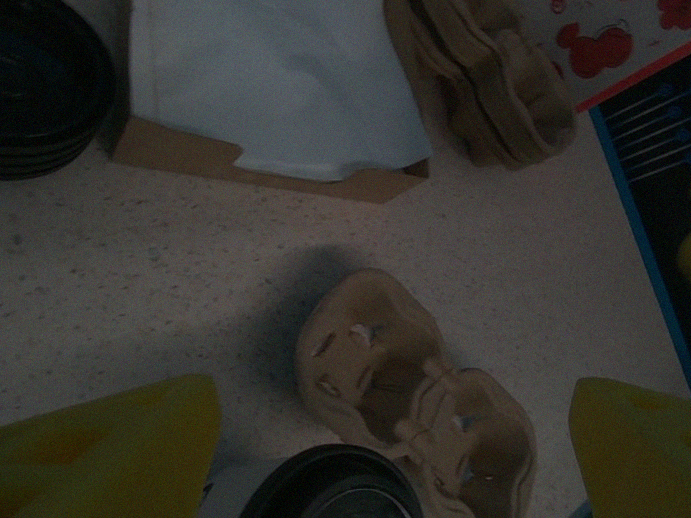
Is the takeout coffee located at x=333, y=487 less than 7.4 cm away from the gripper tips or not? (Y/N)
N.
